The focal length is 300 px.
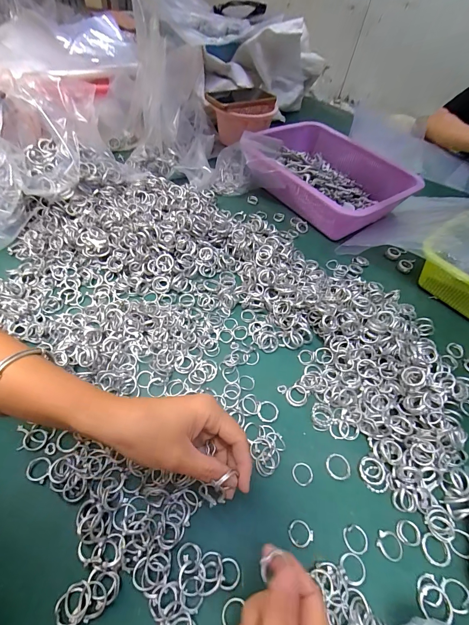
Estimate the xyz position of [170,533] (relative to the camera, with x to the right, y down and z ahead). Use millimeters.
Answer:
(-55, 189, 256)

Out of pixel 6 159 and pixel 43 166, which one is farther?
pixel 43 166

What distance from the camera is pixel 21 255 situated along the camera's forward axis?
0.44 metres

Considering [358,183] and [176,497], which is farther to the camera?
[358,183]

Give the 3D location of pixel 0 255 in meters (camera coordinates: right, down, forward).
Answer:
(-0.346, -0.085, 0.444)

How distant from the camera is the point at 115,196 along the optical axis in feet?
1.62

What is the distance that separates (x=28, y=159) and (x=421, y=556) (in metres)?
0.69

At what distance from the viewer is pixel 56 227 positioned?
18.47 inches

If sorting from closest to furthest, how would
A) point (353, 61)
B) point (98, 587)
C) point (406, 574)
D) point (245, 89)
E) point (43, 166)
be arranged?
point (98, 587) < point (406, 574) < point (43, 166) < point (245, 89) < point (353, 61)

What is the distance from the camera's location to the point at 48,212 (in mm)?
485

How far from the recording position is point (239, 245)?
1.563ft

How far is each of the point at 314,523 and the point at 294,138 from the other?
669mm

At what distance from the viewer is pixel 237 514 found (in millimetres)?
271

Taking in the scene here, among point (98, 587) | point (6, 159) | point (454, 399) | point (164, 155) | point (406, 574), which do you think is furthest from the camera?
point (164, 155)

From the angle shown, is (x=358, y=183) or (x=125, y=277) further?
(x=358, y=183)

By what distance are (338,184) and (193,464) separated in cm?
56.4

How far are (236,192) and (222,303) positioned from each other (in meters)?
0.29

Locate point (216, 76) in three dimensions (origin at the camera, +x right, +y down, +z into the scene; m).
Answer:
(-0.042, -0.566, 0.721)

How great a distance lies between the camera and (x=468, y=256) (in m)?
0.40

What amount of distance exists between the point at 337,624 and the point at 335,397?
0.18 m

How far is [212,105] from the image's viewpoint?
66.5cm

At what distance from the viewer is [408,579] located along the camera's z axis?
0.831 feet

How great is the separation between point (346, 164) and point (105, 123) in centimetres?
53.9
